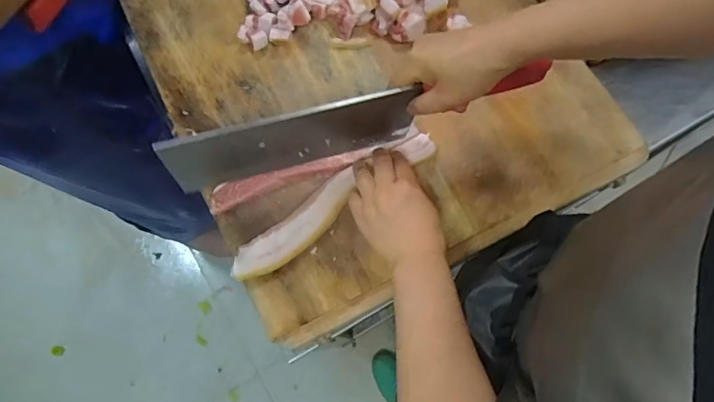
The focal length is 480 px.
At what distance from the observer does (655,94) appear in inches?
22.71

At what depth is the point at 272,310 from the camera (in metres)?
0.486

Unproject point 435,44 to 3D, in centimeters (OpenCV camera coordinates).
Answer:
(6.3, -12.5, 38.0)

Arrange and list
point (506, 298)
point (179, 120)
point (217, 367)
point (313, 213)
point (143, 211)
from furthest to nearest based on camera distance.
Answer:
point (217, 367) → point (143, 211) → point (179, 120) → point (313, 213) → point (506, 298)

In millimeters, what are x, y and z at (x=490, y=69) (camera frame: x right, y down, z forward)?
(104, -102, 370)

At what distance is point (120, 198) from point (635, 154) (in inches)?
30.70

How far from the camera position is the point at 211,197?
0.519 metres

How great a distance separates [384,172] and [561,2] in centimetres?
20.1

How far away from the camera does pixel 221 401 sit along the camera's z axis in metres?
1.215

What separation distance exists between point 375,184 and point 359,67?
18.3 cm

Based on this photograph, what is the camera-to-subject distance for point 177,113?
0.557 meters

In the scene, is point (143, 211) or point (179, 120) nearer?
point (179, 120)

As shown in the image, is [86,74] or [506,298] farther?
[86,74]

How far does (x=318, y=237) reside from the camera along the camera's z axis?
49.5 cm

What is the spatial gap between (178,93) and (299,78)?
14.4 cm

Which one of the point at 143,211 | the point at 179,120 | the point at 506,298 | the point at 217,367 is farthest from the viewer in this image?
the point at 217,367

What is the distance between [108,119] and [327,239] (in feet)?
1.199

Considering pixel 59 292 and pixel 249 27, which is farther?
pixel 59 292

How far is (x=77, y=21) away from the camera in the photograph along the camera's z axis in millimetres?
560

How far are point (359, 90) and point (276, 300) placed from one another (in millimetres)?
255

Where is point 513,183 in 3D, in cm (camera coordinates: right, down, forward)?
(16.9, -1.9, 51.6)

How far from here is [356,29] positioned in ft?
1.902

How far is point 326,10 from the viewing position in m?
0.569
